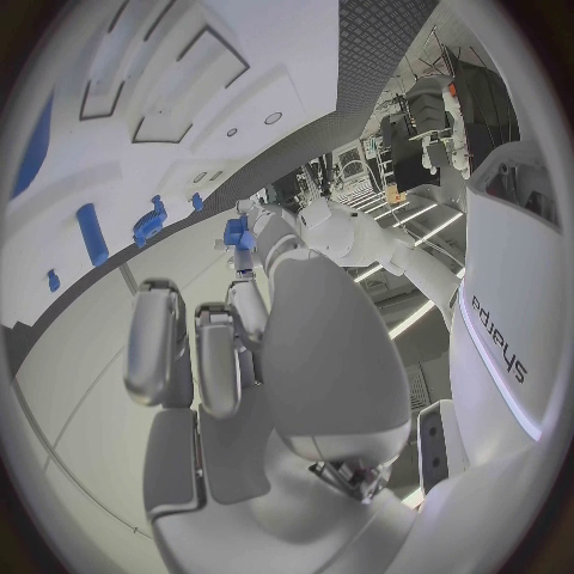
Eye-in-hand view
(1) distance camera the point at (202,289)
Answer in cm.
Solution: about 109.0 centimetres
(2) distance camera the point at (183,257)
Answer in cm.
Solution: about 96.8 centimetres
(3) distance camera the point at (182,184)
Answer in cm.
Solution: about 18.7 centimetres
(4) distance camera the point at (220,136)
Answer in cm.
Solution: about 13.5 centimetres
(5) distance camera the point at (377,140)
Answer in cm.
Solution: about 204.9 centimetres
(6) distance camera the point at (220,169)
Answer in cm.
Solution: about 21.8 centimetres
